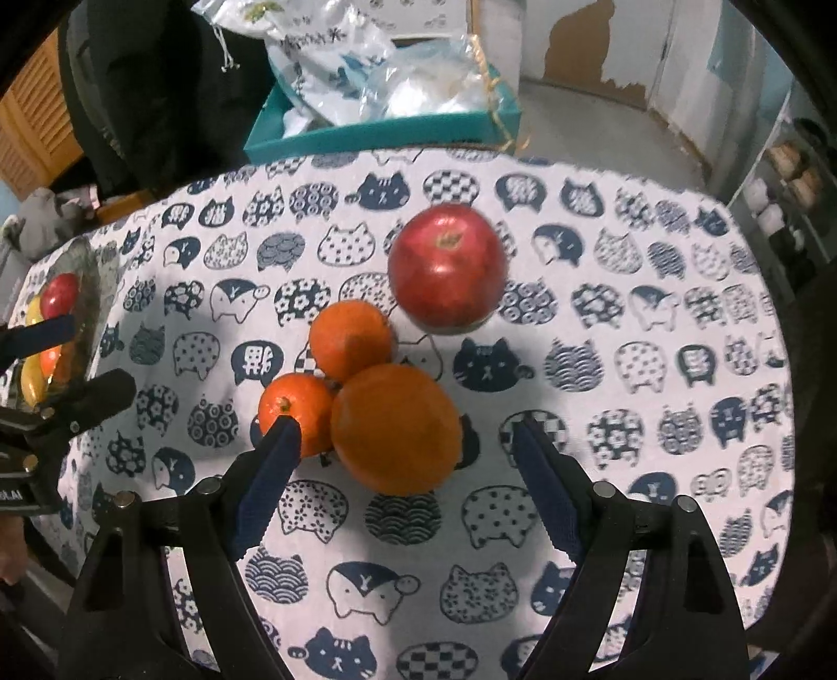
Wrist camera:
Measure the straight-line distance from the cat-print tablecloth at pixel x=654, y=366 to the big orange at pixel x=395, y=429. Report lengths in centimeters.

17.6 cm.

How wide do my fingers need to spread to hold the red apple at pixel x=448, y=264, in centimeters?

6.4 cm.

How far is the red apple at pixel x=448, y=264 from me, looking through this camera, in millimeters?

149 mm.

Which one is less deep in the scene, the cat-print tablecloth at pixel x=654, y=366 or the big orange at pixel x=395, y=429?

The big orange.

